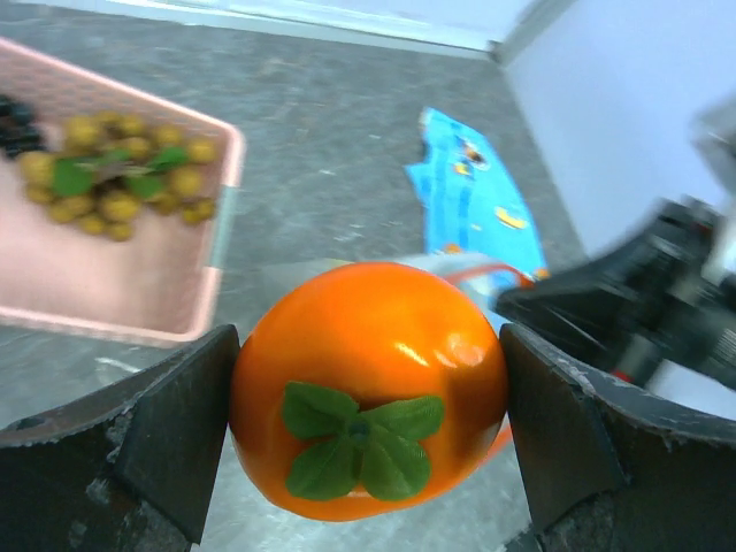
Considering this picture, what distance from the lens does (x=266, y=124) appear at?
540 millimetres

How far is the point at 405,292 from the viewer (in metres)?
0.12

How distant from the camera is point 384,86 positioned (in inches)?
26.48

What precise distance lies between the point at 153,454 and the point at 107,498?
0.048 feet

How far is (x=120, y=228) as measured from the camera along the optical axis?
38.5cm

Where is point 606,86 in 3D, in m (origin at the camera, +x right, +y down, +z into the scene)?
(0.394, -0.321, 0.757)

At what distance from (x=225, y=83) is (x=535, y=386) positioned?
21.10 inches

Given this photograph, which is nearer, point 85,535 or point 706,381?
point 85,535

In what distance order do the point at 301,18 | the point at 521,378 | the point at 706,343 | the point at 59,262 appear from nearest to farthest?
the point at 521,378
the point at 706,343
the point at 59,262
the point at 301,18

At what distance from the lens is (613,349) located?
0.825ft

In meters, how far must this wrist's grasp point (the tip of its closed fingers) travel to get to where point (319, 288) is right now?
0.03

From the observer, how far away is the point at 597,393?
0.282 feet

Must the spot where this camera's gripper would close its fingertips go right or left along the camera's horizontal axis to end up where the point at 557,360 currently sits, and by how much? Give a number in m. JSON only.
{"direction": "right", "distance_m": 0.046}

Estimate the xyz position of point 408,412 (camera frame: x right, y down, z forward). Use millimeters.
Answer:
(8, 32, 105)

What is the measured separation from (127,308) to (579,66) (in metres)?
0.81

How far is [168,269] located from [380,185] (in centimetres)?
29.3

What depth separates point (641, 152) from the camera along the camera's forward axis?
0.73m

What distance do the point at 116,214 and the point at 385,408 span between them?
13.68 inches

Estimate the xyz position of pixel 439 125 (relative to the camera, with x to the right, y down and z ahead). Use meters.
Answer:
(0.101, -0.233, 0.699)

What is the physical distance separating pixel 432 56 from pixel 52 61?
578 millimetres

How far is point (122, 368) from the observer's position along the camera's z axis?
15.05 inches

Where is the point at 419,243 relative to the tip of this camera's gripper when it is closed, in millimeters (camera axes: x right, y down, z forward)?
(62, -62, 456)

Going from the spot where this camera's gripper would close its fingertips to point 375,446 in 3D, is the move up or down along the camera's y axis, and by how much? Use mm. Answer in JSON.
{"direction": "down", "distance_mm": 20}

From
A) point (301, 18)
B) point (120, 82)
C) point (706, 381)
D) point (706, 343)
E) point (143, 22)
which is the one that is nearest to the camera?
point (706, 343)

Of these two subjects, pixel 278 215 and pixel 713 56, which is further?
pixel 713 56

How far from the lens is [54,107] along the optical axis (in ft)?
1.29

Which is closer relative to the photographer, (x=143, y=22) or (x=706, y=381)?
(x=143, y=22)
